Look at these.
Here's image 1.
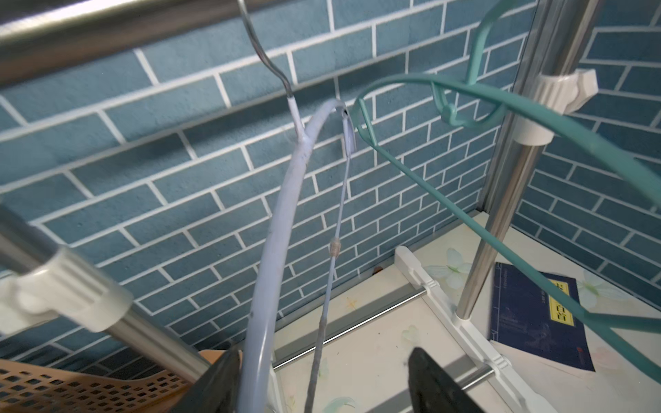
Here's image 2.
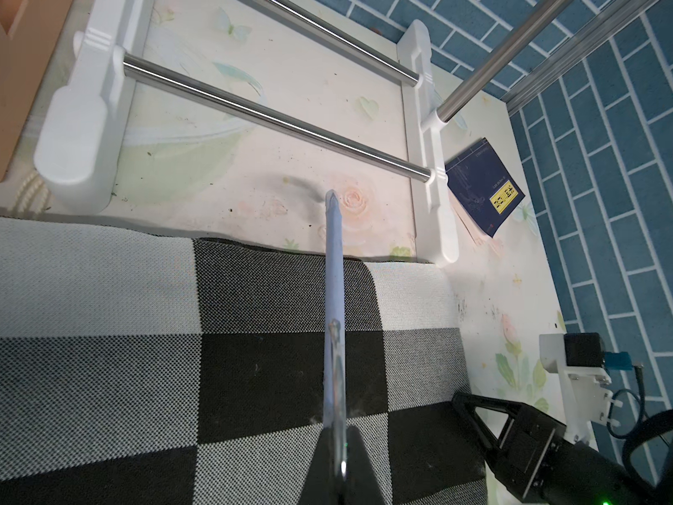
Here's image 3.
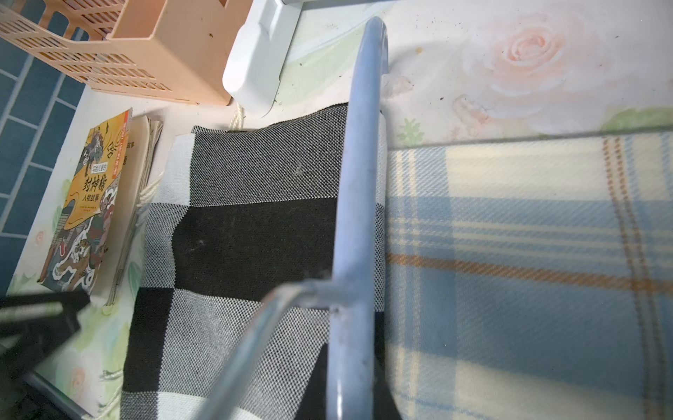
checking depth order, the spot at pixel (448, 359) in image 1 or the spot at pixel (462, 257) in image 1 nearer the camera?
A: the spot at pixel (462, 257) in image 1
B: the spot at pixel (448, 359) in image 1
B
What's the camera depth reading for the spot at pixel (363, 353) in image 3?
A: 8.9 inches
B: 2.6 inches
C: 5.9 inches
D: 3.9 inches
B
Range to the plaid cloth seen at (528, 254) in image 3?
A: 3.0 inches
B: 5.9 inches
B
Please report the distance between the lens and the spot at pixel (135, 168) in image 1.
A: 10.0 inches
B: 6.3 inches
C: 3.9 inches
A
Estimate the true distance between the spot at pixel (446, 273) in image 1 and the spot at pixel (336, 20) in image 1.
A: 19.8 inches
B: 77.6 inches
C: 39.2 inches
A
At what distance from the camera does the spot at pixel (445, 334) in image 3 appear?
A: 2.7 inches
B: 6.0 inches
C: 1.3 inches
B
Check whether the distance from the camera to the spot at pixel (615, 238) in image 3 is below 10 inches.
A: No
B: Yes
B
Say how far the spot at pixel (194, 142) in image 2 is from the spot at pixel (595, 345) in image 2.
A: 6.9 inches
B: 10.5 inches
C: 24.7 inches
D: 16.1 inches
D
